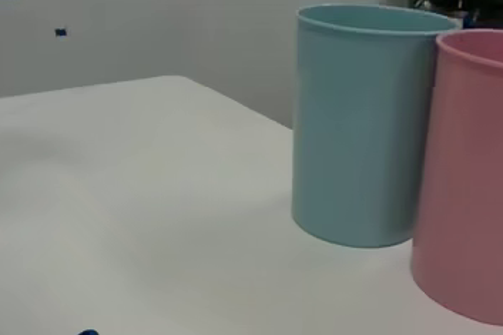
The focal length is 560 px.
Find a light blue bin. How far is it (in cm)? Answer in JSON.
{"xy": [361, 116], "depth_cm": 51.8}
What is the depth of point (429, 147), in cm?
48.6
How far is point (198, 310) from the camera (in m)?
0.475
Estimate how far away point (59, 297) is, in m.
0.477
